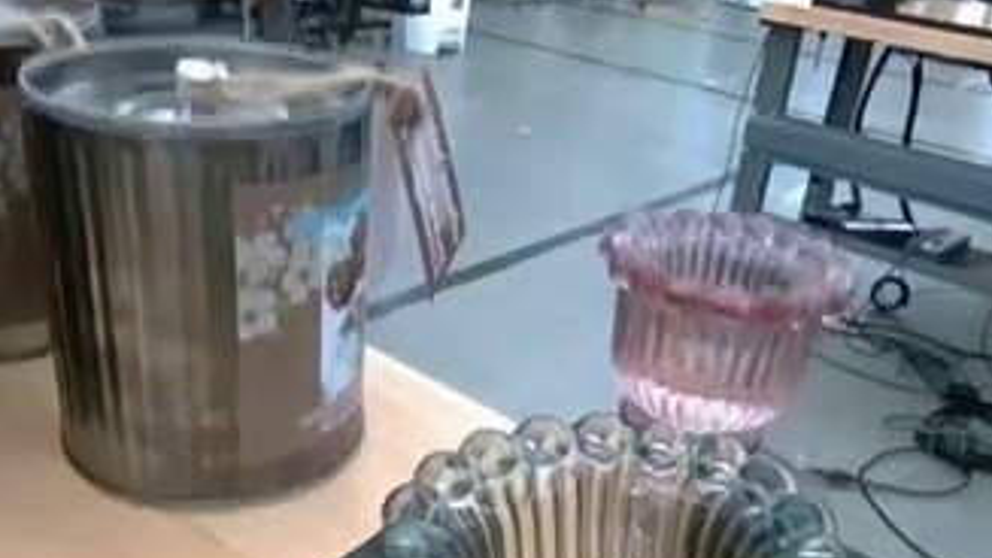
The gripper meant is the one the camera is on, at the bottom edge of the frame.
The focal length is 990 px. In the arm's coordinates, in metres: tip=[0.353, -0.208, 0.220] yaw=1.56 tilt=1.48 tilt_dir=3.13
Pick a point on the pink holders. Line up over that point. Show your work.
Pink holders: pixel (717, 319)
Where the gripper would land: (582, 545)
Gap right in the picture: about 0.023 m
Gap up in the picture: about 0.050 m
Picture right, in the arm's axes = (cos(yaw), sin(yaw)) = (cos(1.56), sin(1.56)) = (0.011, 1.000)
Picture up, in the arm's axes = (-sin(yaw), cos(yaw)) = (-1.000, 0.011)
Move = gap right * picture right + gap up * picture up = 0.023 * (0.011, 1.000) + 0.050 * (-1.000, 0.011) = (-0.050, 0.024) m
Target = tip + move = (0.353, -0.208) + (-0.050, 0.024) = (0.303, -0.184) m
Distance to move = sqrt((-0.050)^2 + 0.024^2) = 0.055 m
Lined up before moving (within 0.02 m)? 0.055 >= 0.02, so no
